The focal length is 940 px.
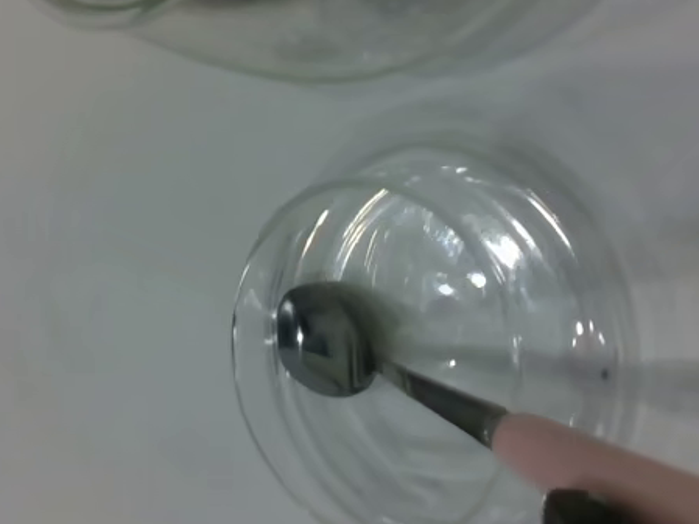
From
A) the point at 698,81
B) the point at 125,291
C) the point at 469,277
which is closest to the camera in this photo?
the point at 698,81

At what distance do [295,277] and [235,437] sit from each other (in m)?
0.05

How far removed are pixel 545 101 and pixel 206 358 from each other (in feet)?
0.39

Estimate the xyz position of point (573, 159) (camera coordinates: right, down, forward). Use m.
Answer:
(0.041, -0.019, 0.180)

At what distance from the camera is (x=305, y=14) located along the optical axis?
219 millimetres

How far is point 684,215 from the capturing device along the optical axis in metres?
0.17

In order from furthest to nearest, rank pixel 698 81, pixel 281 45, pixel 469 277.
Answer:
1. pixel 281 45
2. pixel 469 277
3. pixel 698 81

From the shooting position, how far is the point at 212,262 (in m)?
0.25

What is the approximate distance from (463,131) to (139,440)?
143 mm

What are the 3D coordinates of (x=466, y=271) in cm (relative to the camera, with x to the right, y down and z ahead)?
(2.4, 0.2, 19.8)

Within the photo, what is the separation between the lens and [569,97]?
0.589 feet

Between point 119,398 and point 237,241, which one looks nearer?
point 237,241

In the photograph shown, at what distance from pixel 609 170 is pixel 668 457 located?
0.05 metres

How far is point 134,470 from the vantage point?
281 mm

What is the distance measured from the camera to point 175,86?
252 millimetres

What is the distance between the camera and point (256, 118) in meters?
0.23

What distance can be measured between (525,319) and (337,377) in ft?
0.15

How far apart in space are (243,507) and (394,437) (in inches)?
2.32

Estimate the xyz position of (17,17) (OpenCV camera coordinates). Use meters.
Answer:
(-0.105, -0.077, 0.299)

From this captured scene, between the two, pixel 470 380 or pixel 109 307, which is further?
pixel 109 307

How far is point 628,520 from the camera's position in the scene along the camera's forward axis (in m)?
0.11

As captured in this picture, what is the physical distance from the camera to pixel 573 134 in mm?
180

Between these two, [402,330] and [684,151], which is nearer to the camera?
[684,151]
